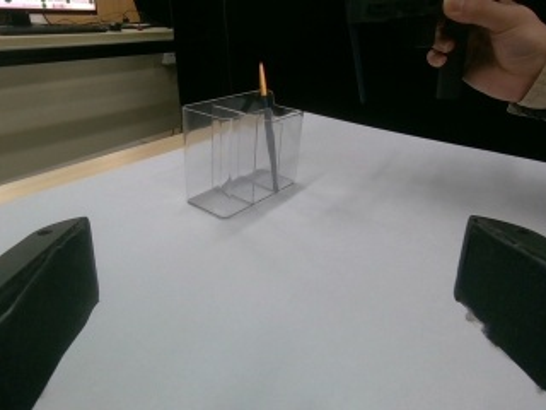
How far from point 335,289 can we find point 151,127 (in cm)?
178.9

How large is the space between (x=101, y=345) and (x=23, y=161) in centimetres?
146.4

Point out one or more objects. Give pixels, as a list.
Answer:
- clear organizer (243, 154)

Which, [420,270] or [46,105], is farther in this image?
[46,105]

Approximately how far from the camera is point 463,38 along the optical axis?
38.5 centimetres

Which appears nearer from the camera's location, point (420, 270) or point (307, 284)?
point (307, 284)

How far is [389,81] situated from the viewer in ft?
3.600

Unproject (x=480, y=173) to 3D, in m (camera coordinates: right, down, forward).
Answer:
(0.271, -0.042, 0.512)

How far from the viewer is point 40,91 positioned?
4.398 ft

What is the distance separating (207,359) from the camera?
0.699 ft

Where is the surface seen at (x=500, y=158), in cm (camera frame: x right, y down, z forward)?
(33.2, -6.9, 57.3)

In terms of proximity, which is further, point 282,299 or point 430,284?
point 430,284

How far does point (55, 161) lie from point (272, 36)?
101.4 cm

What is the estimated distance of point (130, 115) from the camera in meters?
1.734

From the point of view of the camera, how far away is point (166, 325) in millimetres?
233

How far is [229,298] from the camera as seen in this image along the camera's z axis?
0.858 ft

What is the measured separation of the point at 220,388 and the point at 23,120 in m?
1.511

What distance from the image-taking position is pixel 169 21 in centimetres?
196.0
